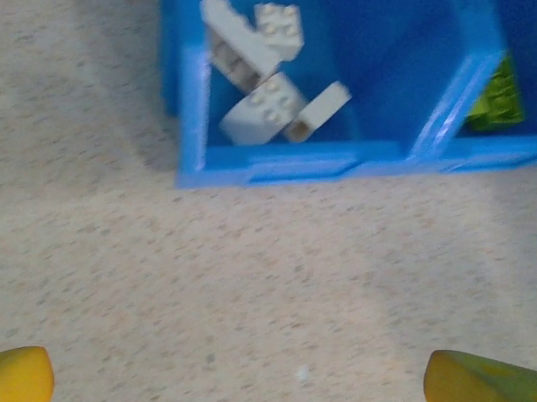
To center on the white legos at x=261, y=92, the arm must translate right.
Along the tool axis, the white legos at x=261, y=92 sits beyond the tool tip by 20 cm.
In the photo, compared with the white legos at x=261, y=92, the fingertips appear lower.
